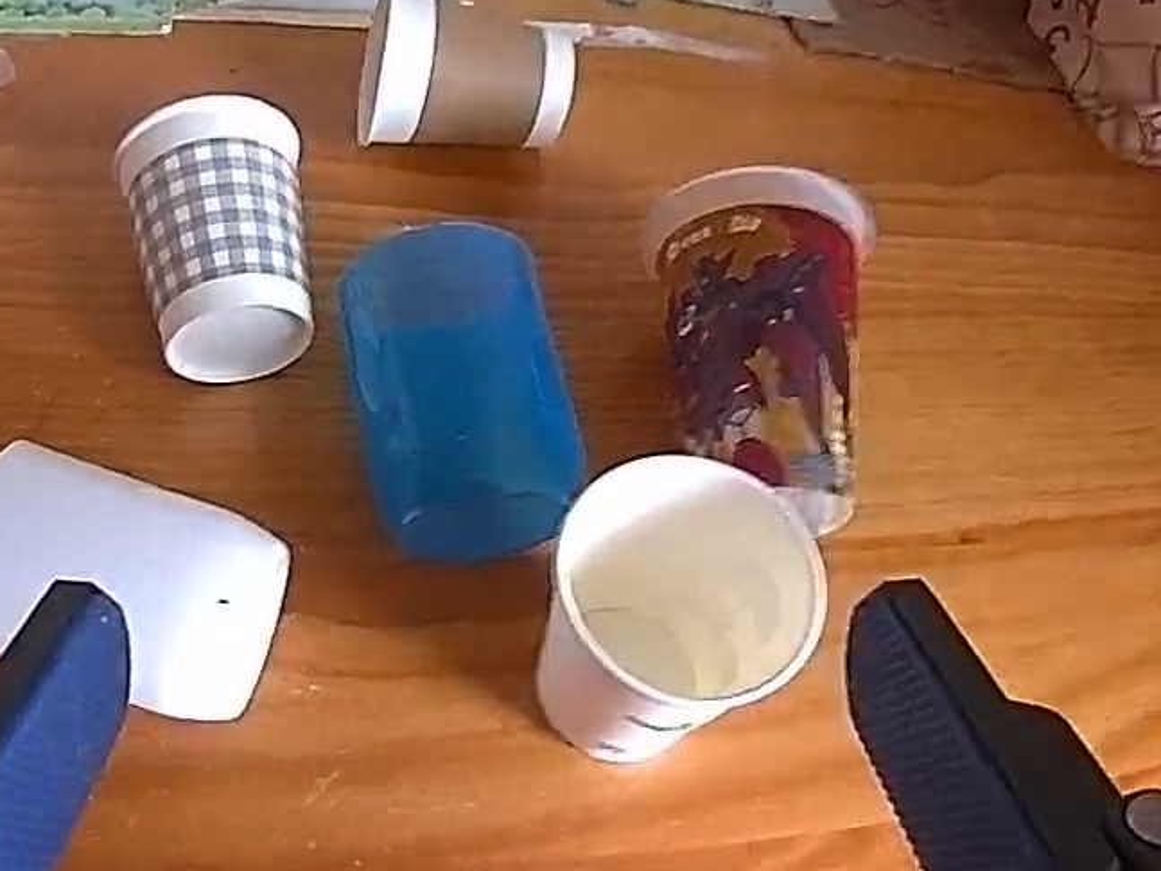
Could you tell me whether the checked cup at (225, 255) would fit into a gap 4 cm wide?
no

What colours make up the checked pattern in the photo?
Grey and white

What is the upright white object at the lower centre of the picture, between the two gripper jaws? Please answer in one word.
Cup

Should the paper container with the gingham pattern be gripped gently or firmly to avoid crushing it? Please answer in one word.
Gently

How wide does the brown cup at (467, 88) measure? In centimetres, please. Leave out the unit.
6.0

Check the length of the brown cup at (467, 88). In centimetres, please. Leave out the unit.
9.1

